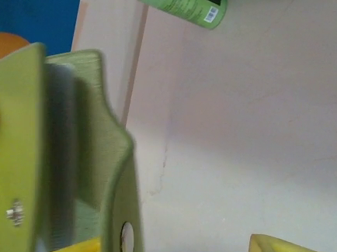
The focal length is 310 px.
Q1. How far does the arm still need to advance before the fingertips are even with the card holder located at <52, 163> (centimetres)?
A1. 1.4 cm.

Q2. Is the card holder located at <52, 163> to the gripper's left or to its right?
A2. Left.

